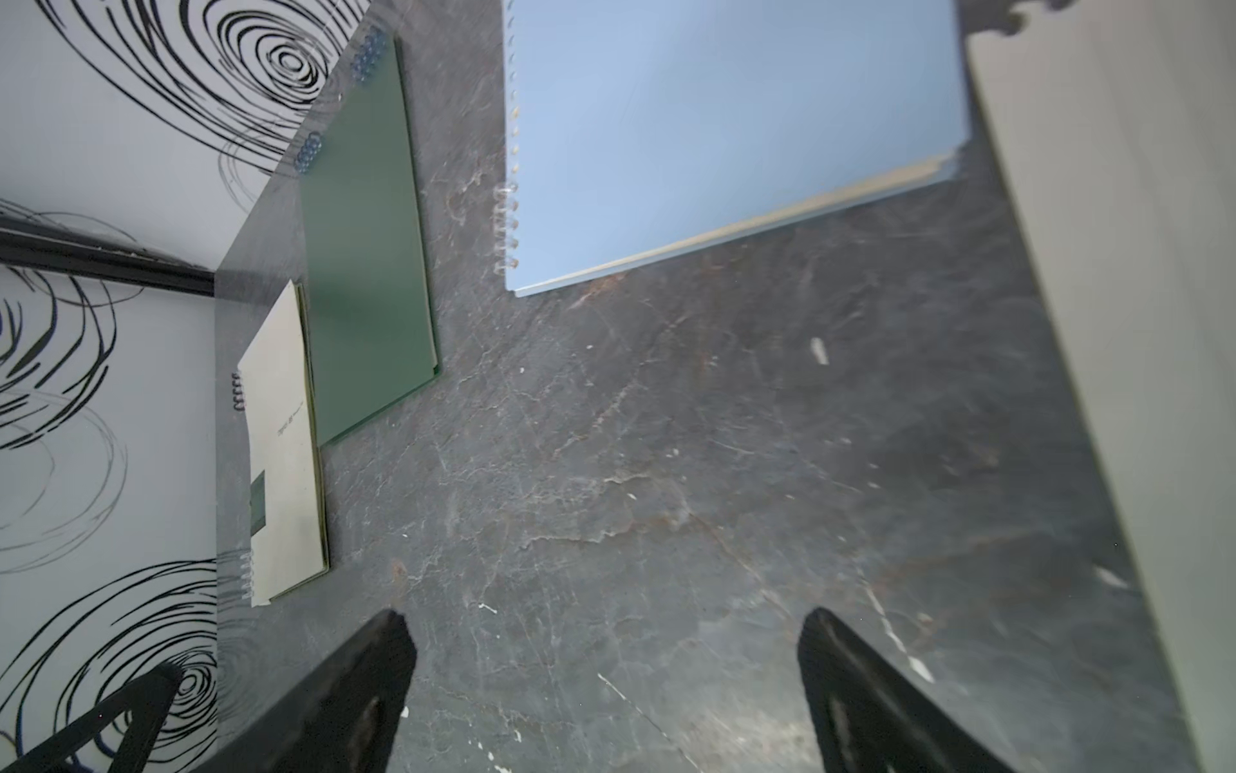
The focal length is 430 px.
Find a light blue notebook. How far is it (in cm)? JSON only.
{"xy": [702, 122], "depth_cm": 17.2}
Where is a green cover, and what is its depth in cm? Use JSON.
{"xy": [371, 331], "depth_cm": 33.4}
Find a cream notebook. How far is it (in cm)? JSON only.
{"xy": [290, 559], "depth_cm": 39.5}
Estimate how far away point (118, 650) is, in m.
0.538
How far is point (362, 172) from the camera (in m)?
0.355
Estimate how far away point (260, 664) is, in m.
0.452
